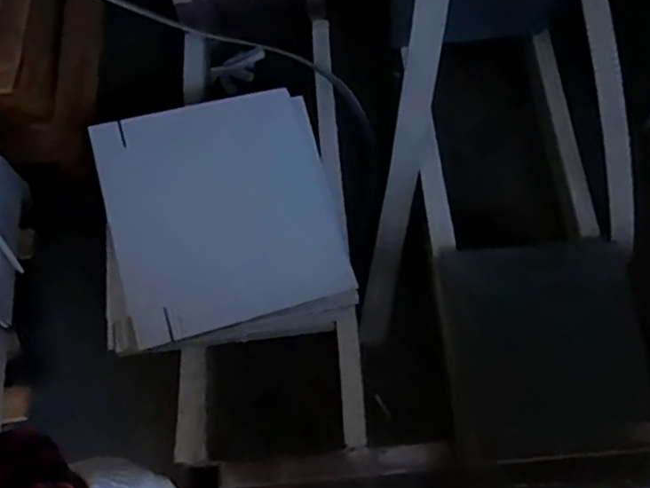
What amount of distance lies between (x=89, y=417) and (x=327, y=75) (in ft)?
2.516

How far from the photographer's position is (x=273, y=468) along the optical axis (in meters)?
1.017

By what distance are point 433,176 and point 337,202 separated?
181mm

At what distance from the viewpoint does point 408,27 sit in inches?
43.76

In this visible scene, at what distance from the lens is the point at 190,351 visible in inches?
40.95

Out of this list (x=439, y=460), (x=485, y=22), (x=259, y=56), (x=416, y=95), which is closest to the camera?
(x=439, y=460)

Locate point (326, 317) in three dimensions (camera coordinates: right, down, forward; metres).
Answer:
(0.002, 0.123, 1.078)

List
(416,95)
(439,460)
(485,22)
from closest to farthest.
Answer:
(439,460) < (416,95) < (485,22)

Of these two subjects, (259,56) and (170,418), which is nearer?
(170,418)

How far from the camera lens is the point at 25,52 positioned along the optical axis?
1.020 metres

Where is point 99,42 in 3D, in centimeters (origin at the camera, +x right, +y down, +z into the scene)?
(-47.6, -42.7, 135.9)

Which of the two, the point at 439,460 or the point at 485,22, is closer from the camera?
the point at 439,460

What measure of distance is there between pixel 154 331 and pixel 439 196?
1.779 feet

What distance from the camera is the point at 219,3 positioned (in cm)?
134.8

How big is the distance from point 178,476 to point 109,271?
0.351 m

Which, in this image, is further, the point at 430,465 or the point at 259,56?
the point at 259,56

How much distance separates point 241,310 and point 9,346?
44.3 centimetres

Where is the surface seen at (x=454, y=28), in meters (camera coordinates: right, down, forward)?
(0.252, -0.419, 1.248)

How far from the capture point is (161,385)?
1103mm

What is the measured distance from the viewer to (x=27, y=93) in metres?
1.076

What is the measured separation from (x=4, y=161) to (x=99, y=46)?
0.322m

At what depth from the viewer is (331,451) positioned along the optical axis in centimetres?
102.3

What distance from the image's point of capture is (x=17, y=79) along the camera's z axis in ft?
3.352
